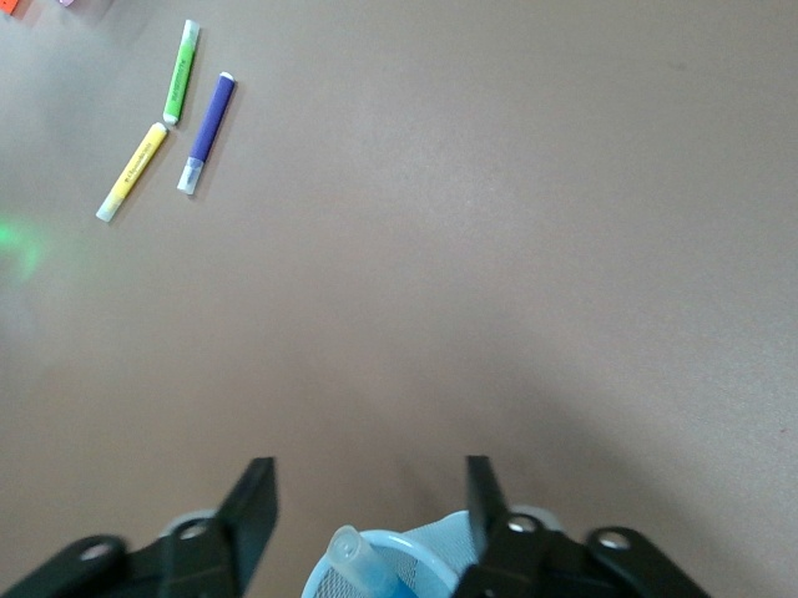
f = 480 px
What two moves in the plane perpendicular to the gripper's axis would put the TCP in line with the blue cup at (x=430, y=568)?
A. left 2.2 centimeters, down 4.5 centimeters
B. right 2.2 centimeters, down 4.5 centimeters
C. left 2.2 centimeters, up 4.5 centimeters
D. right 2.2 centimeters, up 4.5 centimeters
B
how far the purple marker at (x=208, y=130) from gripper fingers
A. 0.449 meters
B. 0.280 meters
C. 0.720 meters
A
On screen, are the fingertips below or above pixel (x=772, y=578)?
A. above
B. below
A
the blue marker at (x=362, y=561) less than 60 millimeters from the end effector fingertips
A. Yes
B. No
A
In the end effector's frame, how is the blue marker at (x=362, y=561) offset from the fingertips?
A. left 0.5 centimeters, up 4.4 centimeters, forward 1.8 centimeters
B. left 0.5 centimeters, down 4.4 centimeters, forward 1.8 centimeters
B
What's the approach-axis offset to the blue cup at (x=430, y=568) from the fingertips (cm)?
1.5 centimeters
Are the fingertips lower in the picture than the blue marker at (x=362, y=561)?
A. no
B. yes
A
